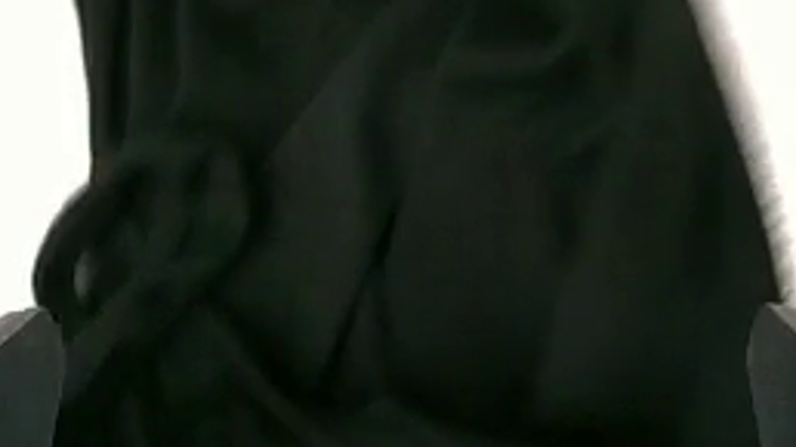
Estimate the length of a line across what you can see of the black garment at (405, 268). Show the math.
Real span ~ 20.0 cm
Edge pixels: (44, 250), (777, 288)
Apparent span = sqrt((777 - 44)**2 + (288 - 250)**2) = 734 px
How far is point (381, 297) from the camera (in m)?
0.323
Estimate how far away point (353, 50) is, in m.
0.330
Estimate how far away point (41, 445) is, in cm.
14.7
